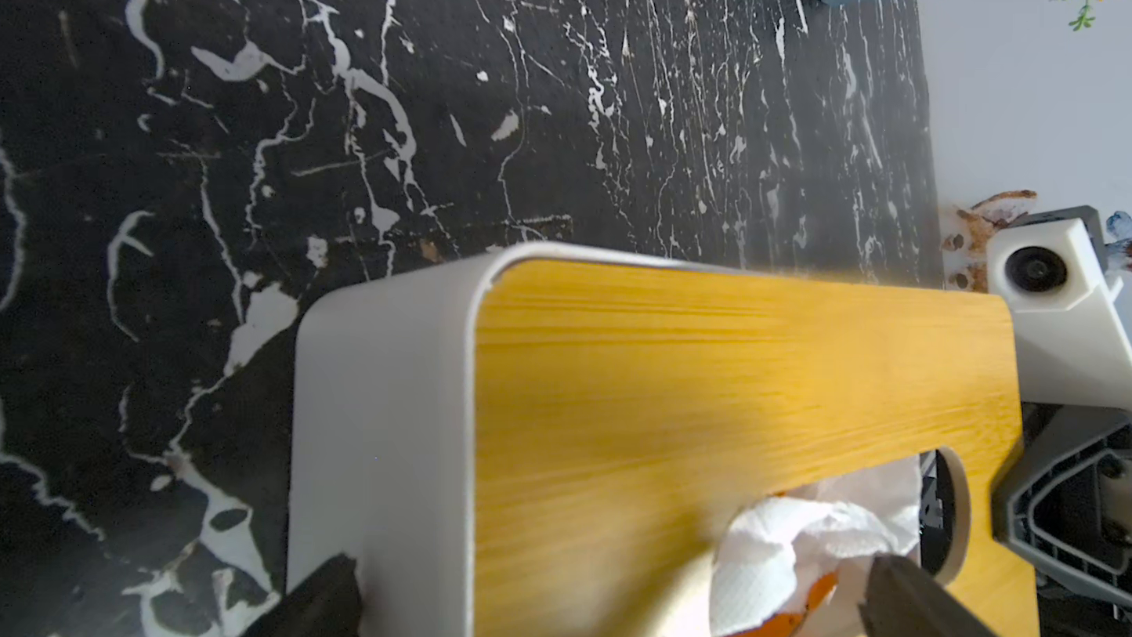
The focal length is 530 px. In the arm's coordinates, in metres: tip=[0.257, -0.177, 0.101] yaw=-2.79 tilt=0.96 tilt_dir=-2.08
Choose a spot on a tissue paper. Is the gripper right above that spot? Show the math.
Tissue paper: at (797, 542)
Spot straight below the gripper: (622, 584)
Error right in the image ≈ 0.048 m
Error up in the image ≈ -0.004 m
Image right, in the arm's axes = (cos(yaw), sin(yaw)) = (cos(-2.79), sin(-2.79)) = (-0.939, -0.344)
Image up, in the arm's axes = (-sin(yaw), cos(yaw)) = (0.344, -0.939)
Move = error right × image right + error up × image up = 0.048 × (-0.939, -0.344) + (-0.004) × (0.344, -0.939) = (-0.046, -0.013) m
New position = tip + move = (0.257, -0.177) + (-0.046, -0.013) = (0.211, -0.190) m
Length of the move = √((-0.046)² + (-0.013)²) = 0.048 m
Lined up (within 0.02 m)? 0.048 ≥ 0.02, so no
